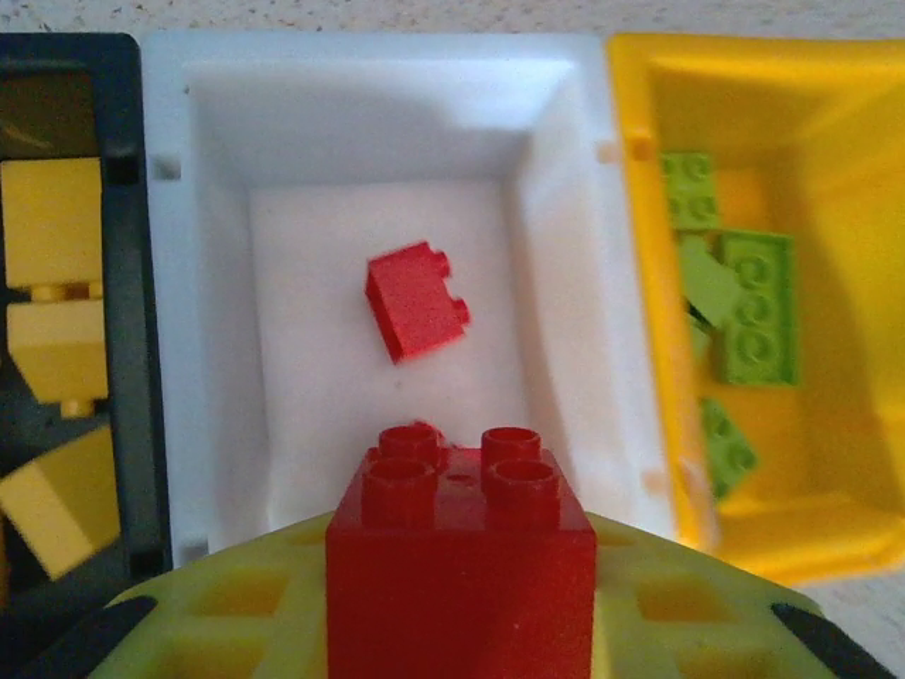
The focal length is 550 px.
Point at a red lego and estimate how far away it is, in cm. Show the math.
Location: (463, 548)
Endpoints: (327, 550), (594, 550)
Size in the image = 594 − 327 = 267 px
Actual size ≈ 3.0 cm
Distance from the camera = focal length × actual size ÷ size in the image = 550 × 3.0 ÷ 267 = 6.2 cm
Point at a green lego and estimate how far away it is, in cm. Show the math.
Location: (758, 343)
Endpoints: (758, 234), (758, 385)
Size in the image = 385 − 234 = 151 px
Actual size ≈ 6.3 cm
Distance from the camera = focal length × actual size ÷ size in the image = 550 × 6.3 ÷ 151 = 22.9 cm
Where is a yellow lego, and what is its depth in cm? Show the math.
Location: (58, 498)
Endpoints: (45, 454), (104, 546)
Size in the image = √((104 − 45)² + (546 − 454)²) = 109 px
Actual size ≈ 3.2 cm
Distance from the camera = focal length × actual size ÷ size in the image = 550 × 3.2 ÷ 109 = 16.1 cm
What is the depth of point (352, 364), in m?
0.206
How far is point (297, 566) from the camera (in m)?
0.071
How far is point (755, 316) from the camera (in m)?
0.227
